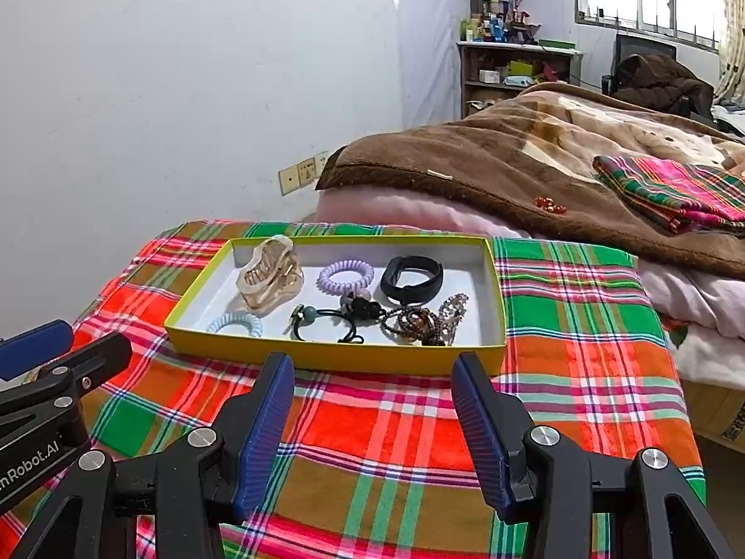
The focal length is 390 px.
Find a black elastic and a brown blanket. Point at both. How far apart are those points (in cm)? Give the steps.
Black elastic: pixel (409, 294), depth ≈ 33.9 cm
Brown blanket: pixel (531, 146), depth ≈ 71.4 cm
Gap in the image plane ≈ 39.5 cm
Depth gap = 71.4 - 33.9 = 37.5 cm
Distance = √(gap in the image plane² + depth gap²) = √(39.5² + 37.5²) = 54.5 cm
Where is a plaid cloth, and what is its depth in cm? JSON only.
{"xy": [374, 548], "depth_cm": 17.4}
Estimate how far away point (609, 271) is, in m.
0.360
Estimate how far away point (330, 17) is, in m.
1.250
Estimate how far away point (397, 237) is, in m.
0.392
